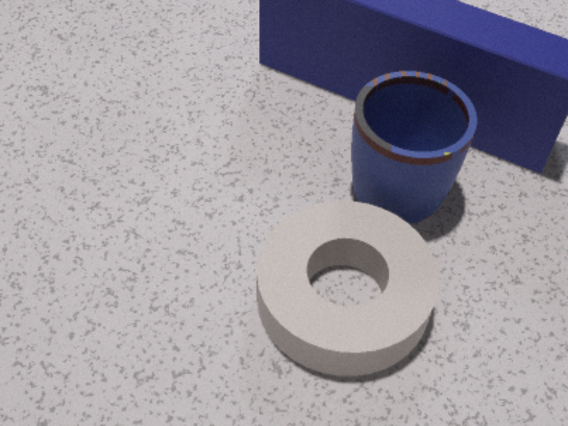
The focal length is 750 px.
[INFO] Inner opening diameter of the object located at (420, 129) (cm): 4.3
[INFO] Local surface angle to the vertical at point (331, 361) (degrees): 0
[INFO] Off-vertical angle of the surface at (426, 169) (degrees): 1
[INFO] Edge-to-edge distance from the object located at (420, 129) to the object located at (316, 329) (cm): 0.6
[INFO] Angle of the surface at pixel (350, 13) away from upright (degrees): 0
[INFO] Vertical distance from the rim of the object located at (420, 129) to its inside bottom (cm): 4.3
